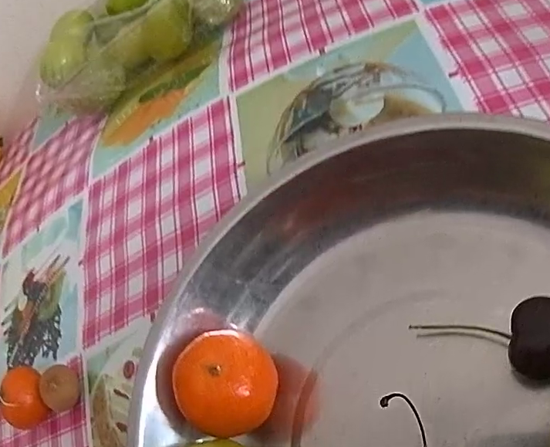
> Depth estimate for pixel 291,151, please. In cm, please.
24.6
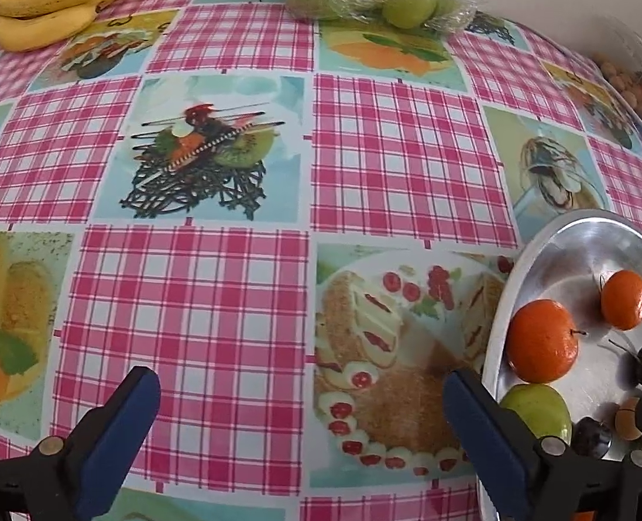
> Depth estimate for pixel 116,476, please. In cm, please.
6.8
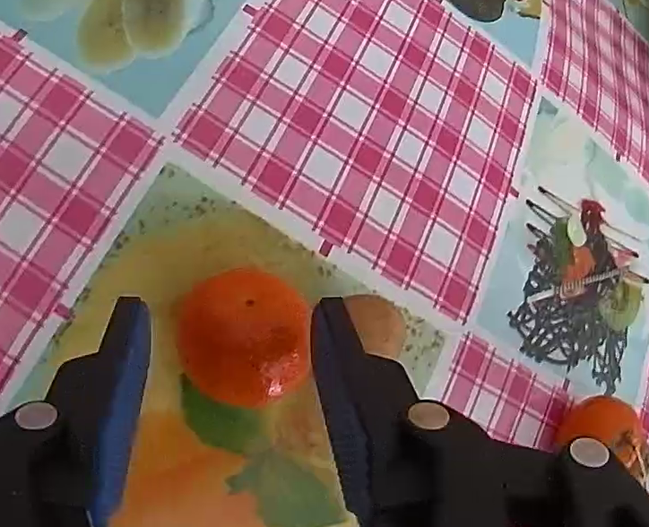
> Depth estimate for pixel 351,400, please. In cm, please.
9.2
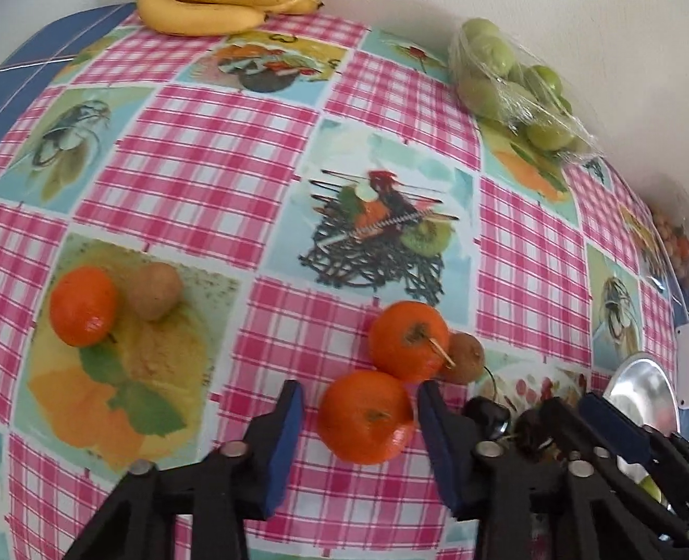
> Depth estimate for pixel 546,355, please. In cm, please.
18.0
